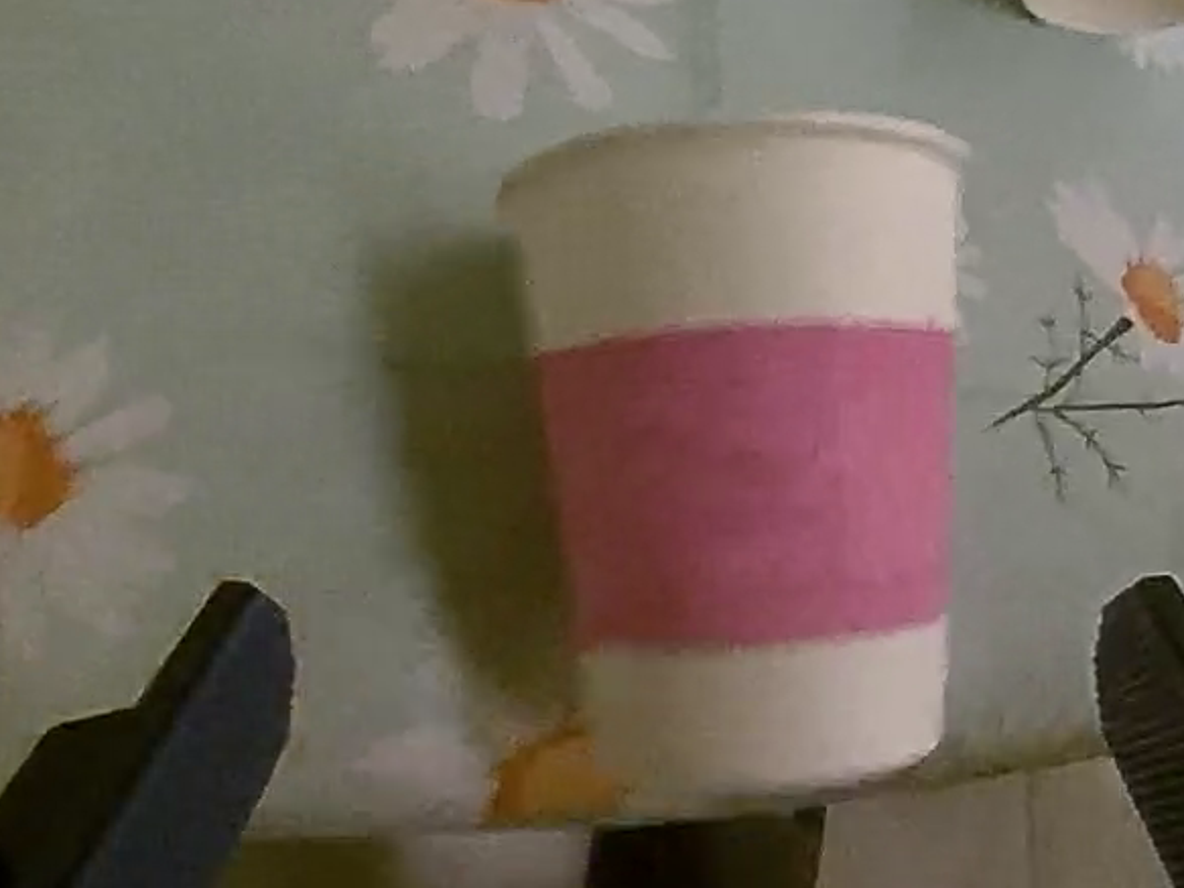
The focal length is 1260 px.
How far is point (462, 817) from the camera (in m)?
0.19
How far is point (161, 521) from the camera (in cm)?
17.7
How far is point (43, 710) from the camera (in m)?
0.16
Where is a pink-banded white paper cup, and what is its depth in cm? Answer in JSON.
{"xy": [736, 293], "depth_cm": 16.5}
